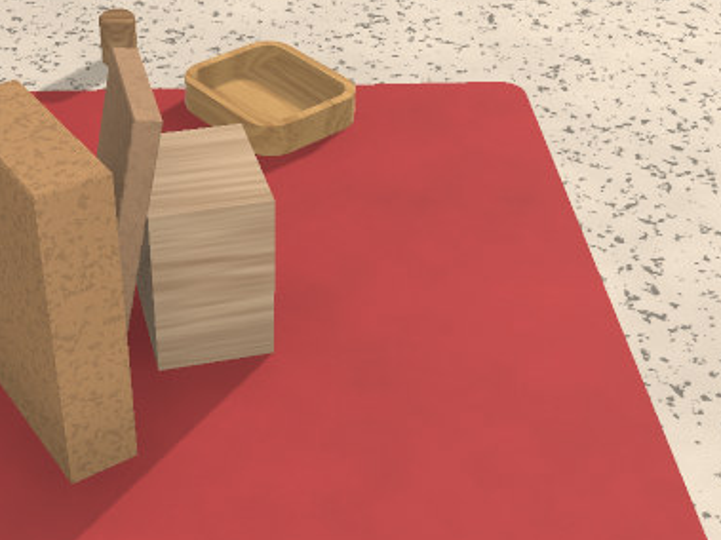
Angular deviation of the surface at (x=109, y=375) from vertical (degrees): 0 deg
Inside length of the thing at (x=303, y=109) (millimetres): 61mm
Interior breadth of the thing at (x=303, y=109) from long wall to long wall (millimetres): 51mm
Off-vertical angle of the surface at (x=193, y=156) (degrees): 90 deg
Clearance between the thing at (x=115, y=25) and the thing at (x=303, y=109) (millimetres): 42mm
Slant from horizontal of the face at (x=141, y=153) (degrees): 90 deg
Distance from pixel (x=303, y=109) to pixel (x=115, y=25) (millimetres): 104mm
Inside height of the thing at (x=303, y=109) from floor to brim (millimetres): 11mm
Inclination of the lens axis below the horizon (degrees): 37 deg
